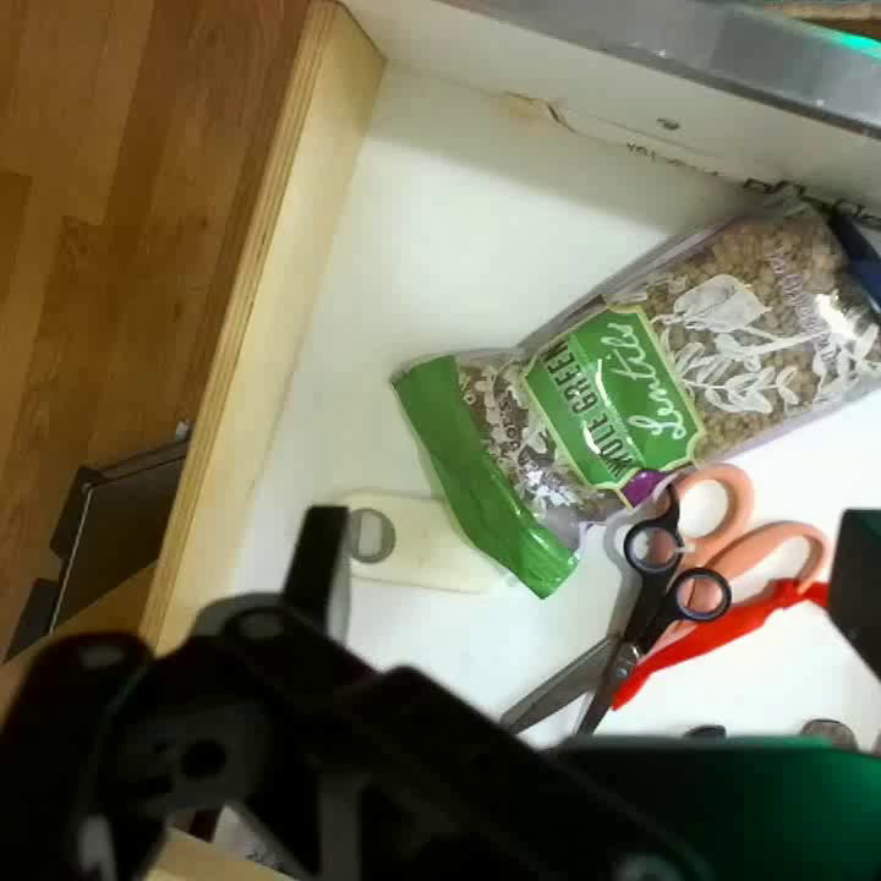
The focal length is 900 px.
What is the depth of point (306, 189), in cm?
39.5
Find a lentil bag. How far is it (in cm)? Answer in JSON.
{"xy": [643, 381], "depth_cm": 40.3}
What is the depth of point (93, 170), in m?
1.297
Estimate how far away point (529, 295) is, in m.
0.454
